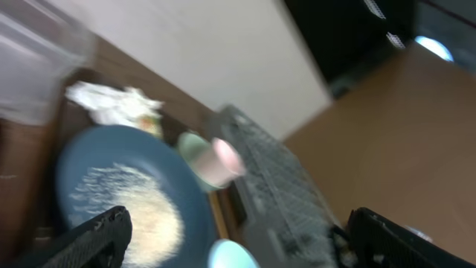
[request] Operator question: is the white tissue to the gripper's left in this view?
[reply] Yes.
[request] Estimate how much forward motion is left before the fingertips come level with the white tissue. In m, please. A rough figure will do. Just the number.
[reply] 0.29
